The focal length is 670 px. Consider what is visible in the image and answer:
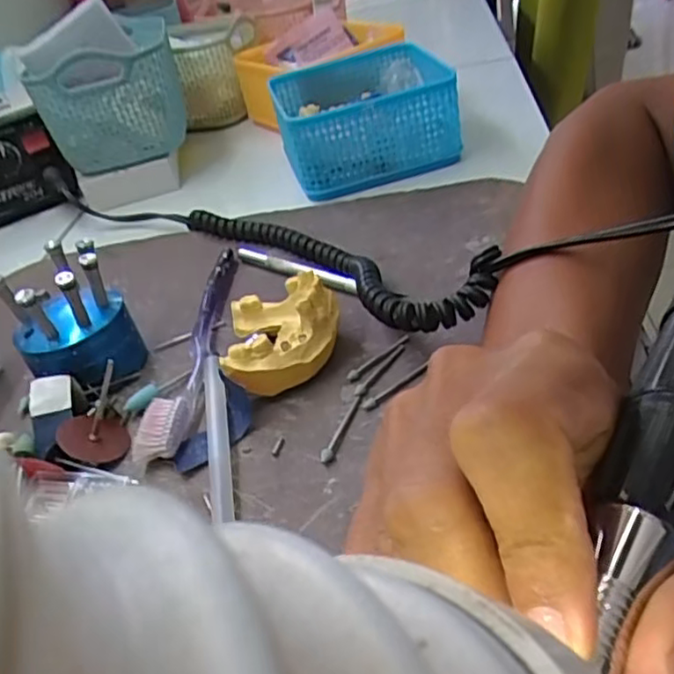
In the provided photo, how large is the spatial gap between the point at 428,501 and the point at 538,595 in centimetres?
2.6

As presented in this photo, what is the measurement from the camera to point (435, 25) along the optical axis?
103.2 centimetres

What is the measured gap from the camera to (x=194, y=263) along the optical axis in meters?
0.47

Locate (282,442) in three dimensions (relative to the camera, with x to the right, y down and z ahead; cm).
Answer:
(-2.5, 4.7, 30.0)

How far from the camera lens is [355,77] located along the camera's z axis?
0.58m

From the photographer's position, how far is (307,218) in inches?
18.81

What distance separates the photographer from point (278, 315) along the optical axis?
366mm

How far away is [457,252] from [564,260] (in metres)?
0.13

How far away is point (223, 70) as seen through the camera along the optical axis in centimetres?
67.7

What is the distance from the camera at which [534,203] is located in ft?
1.03

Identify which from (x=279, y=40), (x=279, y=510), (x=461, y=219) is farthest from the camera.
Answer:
(x=279, y=40)

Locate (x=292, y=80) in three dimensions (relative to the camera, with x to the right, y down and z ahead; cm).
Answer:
(-3.8, -21.8, 57.6)

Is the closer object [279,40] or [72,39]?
[72,39]

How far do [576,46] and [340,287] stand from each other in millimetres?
786

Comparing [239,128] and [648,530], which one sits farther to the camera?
[239,128]

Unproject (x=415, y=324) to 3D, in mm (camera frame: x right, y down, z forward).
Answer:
(37, -6, 311)

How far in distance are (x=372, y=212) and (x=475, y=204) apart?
2.79 inches

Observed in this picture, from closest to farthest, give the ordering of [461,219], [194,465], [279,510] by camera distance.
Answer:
[279,510]
[194,465]
[461,219]

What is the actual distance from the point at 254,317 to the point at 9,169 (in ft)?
1.13

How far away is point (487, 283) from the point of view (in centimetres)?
30.4

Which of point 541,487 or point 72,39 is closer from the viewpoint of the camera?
point 541,487

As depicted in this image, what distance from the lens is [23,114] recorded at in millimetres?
575
